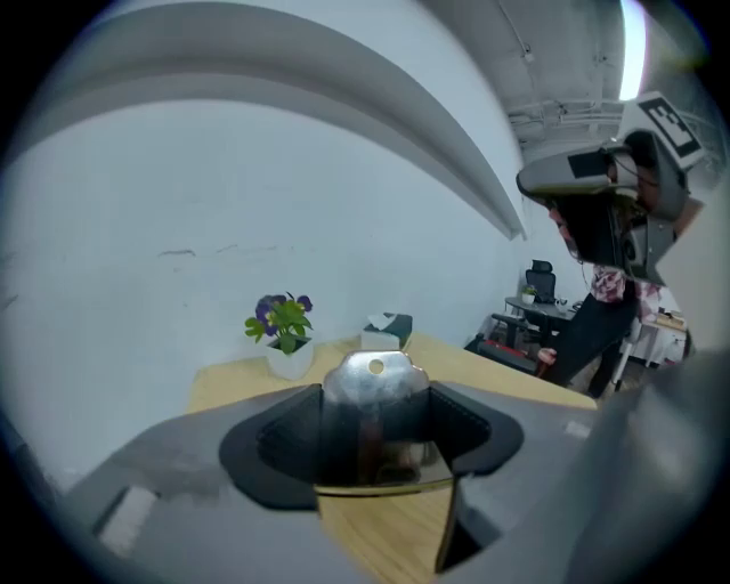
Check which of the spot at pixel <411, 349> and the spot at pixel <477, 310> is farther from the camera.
The spot at pixel <477, 310>

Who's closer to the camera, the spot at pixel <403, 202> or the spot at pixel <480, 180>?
The spot at pixel <403, 202>

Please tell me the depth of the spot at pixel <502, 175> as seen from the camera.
Roughly 79.1 cm

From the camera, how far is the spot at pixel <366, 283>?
Roughly 51.0 cm

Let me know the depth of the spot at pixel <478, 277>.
Roughly 105.5 cm

